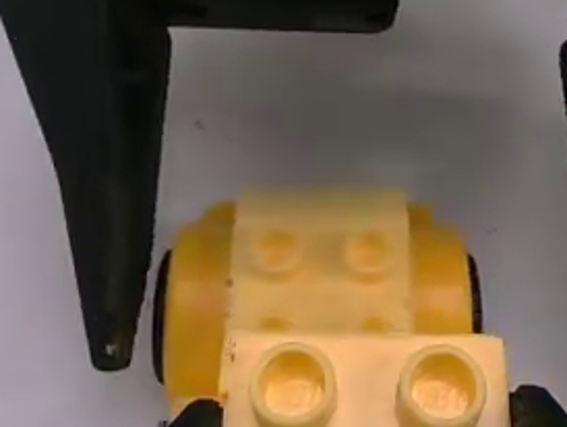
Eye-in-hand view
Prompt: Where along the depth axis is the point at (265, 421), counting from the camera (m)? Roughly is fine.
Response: 0.09

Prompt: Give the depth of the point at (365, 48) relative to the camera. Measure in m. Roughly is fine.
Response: 0.22

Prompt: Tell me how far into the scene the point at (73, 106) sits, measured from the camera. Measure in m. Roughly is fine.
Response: 0.13

